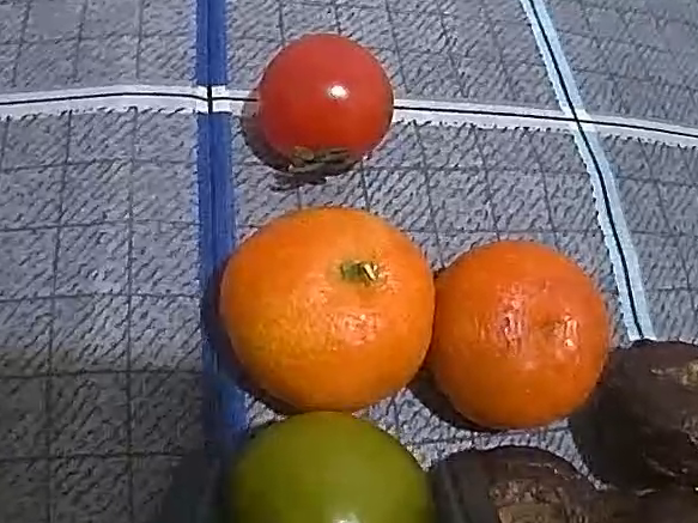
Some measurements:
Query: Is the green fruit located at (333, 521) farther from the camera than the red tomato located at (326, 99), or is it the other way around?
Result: red tomato
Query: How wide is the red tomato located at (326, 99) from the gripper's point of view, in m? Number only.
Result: 0.031
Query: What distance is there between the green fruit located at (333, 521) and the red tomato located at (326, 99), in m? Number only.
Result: 0.088
